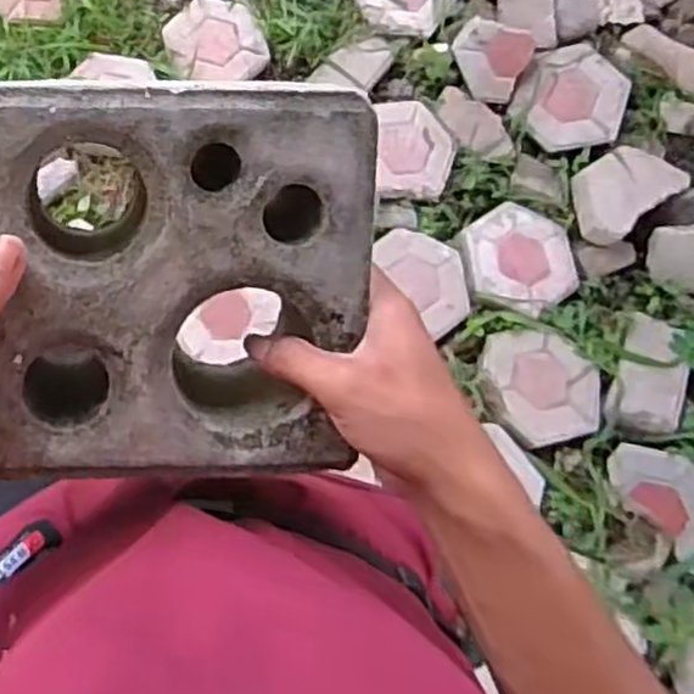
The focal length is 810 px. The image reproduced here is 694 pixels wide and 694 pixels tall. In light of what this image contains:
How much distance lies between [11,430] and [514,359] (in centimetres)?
128.9

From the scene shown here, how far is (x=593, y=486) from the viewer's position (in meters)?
1.630

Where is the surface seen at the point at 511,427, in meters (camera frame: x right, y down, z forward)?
(0.266, 0.120, 1.608)

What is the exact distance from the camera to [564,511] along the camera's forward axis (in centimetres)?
160.2

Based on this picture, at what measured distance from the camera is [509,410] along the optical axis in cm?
160.9

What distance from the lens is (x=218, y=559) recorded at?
39.3 centimetres

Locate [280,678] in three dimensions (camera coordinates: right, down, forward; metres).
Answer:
(-0.027, 0.109, 0.315)

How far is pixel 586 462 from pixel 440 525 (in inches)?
49.58

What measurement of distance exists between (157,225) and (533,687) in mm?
260

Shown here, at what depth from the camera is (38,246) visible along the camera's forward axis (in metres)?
0.377

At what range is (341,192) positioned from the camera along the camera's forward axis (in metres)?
0.408

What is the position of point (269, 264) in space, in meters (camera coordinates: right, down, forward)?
(-0.039, -0.041, 0.408)

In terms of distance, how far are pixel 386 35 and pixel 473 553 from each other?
1.379 meters

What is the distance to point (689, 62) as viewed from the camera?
1713 mm

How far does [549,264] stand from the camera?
1650mm

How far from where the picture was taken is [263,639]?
0.337 m

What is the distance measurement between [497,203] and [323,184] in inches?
51.36

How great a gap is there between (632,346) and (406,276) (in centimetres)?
40.4
